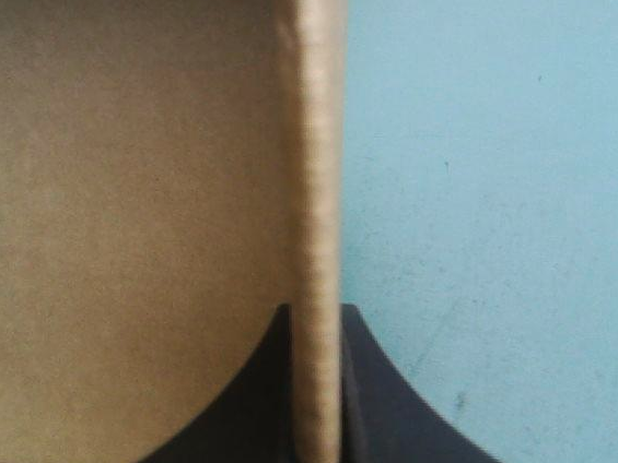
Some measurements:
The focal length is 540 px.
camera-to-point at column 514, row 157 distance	35.3 cm.
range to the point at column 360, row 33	37.4 cm.
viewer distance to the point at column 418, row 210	34.8 cm.
